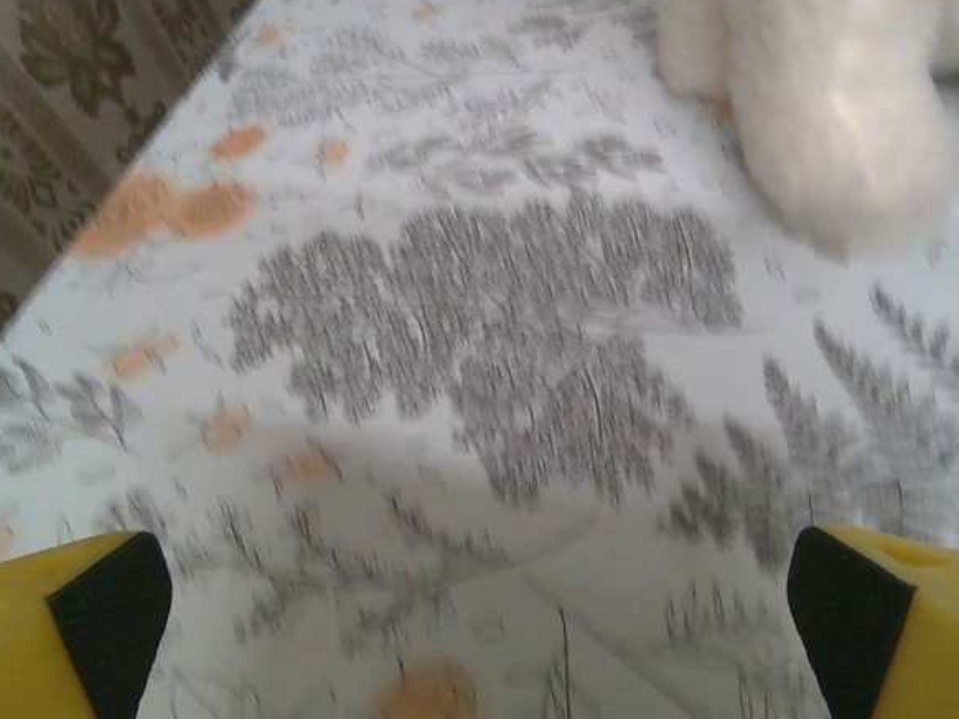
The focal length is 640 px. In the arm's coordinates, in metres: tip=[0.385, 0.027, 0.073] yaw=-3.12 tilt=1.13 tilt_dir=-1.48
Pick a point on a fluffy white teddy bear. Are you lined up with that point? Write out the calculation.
Fluffy white teddy bear: pixel (821, 75)
Spot straight below the gripper: (516, 644)
Error right in the image ≈ 0.089 m
Error up in the image ≈ 0.116 m
Image right, in the arm's axes = (cos(yaw), sin(yaw)) = (cos(-3.12), sin(-3.12)) = (-1.000, -0.022)
Image up, in the arm's axes = (-sin(yaw), cos(yaw)) = (0.022, -1.000)
Move = error right × image right + error up × image up = 0.089 × (-1.000, -0.022) + 0.116 × (0.022, -1.000) = (-0.086, -0.118) m
Goal = tip + move = (0.385, 0.027) + (-0.086, -0.118) = (0.299, -0.091) m
Length of the move = √((-0.086)² + (-0.118)²) = 0.146 m
Lined up (within 0.02 m)? 0.146 ≥ 0.02, so no
